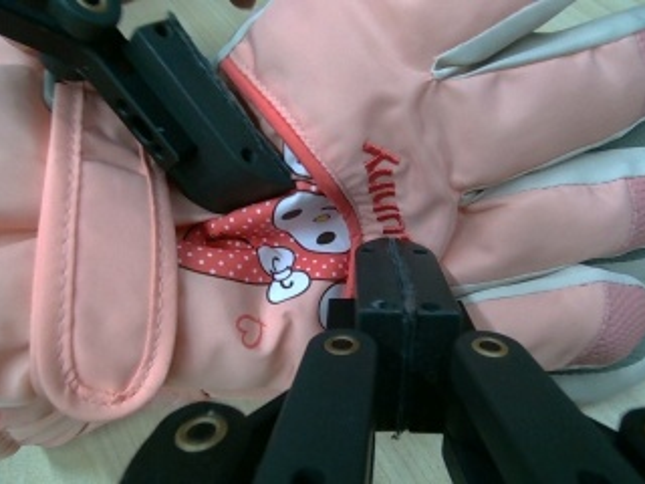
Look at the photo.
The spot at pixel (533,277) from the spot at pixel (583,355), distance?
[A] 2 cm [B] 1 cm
A
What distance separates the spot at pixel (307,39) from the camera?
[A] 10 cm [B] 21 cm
A
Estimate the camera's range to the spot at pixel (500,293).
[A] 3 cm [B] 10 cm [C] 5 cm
B
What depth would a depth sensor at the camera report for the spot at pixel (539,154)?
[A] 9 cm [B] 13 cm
A
